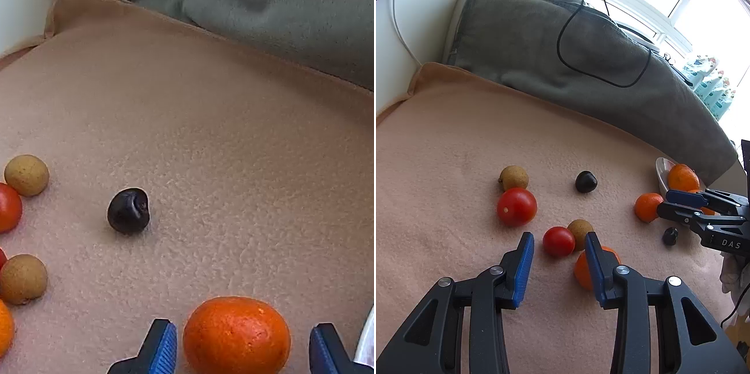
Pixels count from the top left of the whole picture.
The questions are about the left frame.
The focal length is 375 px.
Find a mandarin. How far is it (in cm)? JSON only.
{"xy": [237, 340], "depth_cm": 13.0}
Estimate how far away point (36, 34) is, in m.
0.34
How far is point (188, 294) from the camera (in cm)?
17.5
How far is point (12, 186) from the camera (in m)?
0.20
